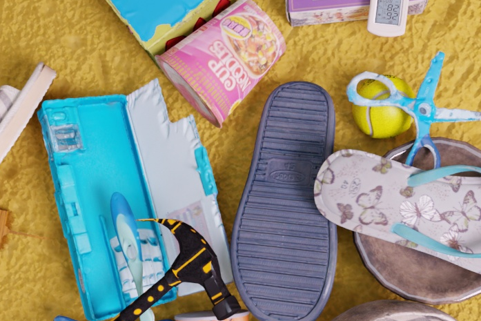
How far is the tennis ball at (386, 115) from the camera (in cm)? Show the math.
Opposite edges: (353, 117), (412, 117)
Physical span ≈ 6.0 cm
Span in the image = 412 - 353 = 59 px
Focal length ≈ 630 px
Depth = focal length × physical span / span in the image = 630 × 6.0 / 59 = 64.1 cm
